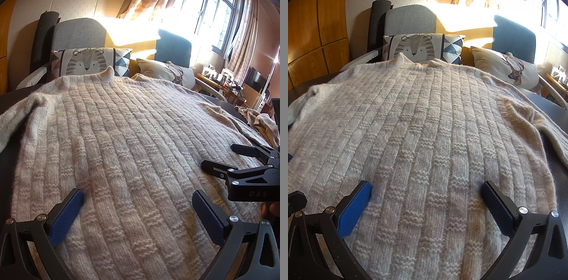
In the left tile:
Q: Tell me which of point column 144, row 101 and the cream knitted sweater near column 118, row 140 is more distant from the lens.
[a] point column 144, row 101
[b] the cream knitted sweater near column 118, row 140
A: a
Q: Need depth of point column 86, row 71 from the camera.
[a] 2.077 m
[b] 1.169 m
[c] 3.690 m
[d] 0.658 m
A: d
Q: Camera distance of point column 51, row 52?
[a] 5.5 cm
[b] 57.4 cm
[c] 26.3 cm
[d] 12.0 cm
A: b
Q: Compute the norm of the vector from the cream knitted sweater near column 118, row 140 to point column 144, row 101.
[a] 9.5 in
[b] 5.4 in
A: b
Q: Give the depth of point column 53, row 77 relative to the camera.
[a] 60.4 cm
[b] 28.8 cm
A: a
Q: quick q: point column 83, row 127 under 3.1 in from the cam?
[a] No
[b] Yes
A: a
